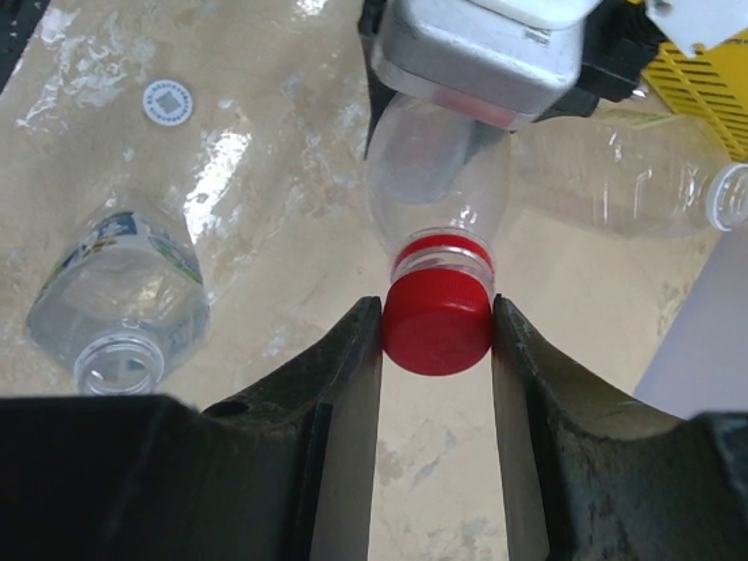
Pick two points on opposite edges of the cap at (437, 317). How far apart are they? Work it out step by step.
True size ≈ 3.1 cm
Edges: (437, 269), (437, 375)
Size in pixels = 375 - 269 = 106 px
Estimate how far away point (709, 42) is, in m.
0.111
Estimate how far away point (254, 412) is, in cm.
7.1
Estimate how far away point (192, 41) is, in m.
0.346
